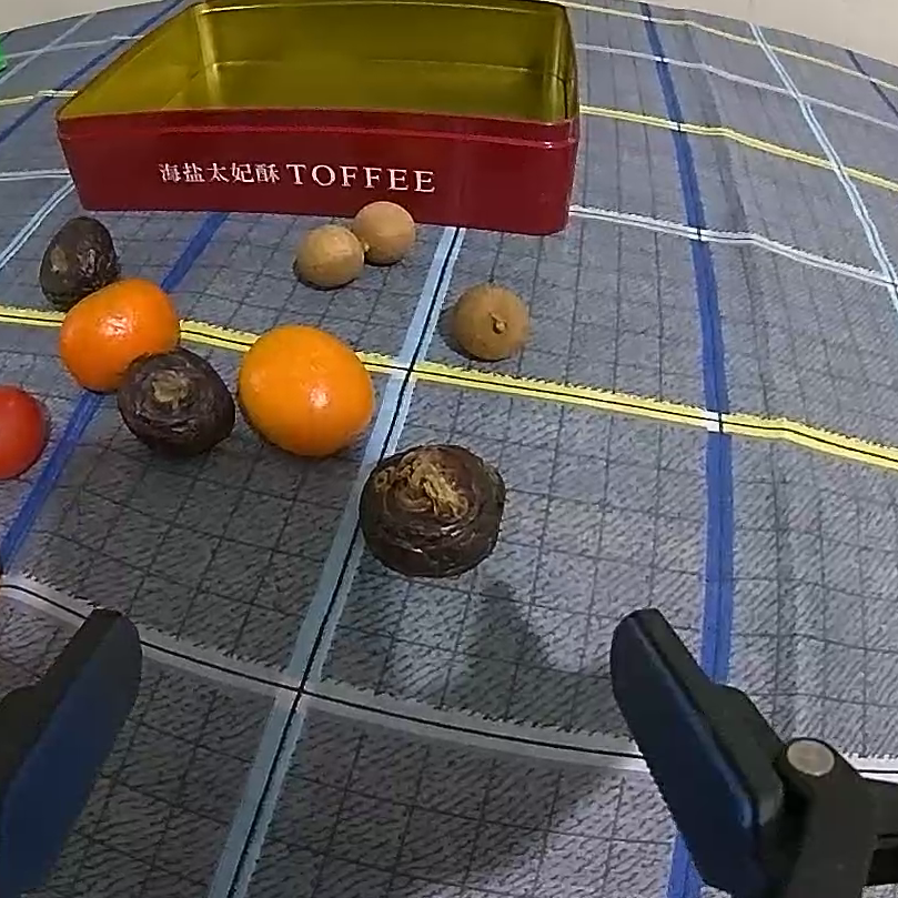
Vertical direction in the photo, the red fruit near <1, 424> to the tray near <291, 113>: up.
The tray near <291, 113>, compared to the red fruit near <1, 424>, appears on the right side in the image.
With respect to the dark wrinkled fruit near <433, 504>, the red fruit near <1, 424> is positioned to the left in the frame.
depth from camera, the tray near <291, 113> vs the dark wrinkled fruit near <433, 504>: farther
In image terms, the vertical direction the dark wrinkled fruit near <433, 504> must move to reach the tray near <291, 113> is up.
